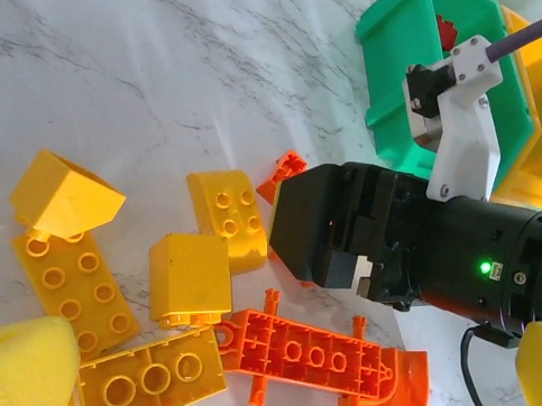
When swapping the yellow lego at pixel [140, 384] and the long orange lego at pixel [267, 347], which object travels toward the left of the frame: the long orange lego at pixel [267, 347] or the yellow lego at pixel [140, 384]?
The long orange lego
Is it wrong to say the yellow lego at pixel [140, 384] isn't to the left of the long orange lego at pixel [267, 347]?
Yes
